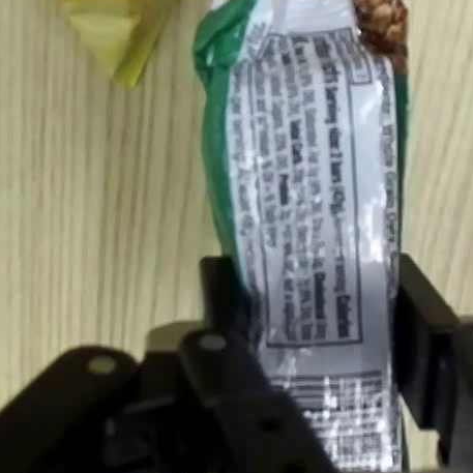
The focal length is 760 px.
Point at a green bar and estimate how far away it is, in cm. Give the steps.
Location: (314, 170)
Endpoints: (217, 232), (400, 215)
Apparent size = sqrt((400 - 217)^2 + (232 - 215)^2) = 184 px
True size: about 3.5 cm
Depth = focal length * true size / apparent size = 760 * 3.5 / 184 = 14.5 cm
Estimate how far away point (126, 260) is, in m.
0.233
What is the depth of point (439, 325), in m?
0.134
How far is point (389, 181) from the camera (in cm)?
14.2
